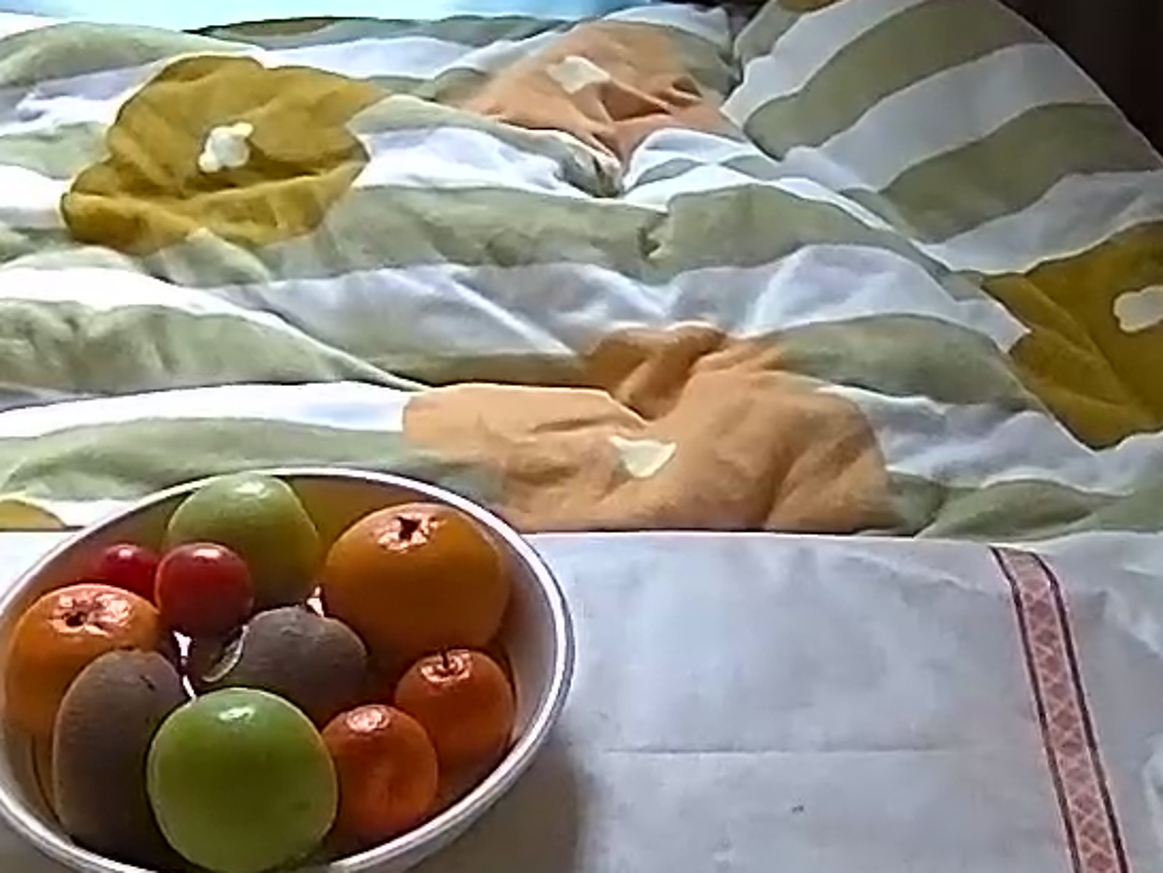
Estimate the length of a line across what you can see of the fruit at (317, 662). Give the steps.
Physical span: about 4.5 cm
Edges: (238, 635), (374, 681)
Apparent span = sqrt((374 - 238)^2 + (681 - 635)^2) = 144 px
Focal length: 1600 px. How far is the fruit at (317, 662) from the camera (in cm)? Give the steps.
Depth = focal length * physical span / apparent span = 1600 * 4.5 / 144 = 50.0 cm
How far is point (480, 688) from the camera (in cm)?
50.0
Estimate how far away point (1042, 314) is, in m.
1.069
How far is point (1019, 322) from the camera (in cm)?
105.0
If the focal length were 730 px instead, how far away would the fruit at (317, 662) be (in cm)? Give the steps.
Depth = focal length * physical span / apparent span = 730 * 4.5 / 144 = 22.8 cm
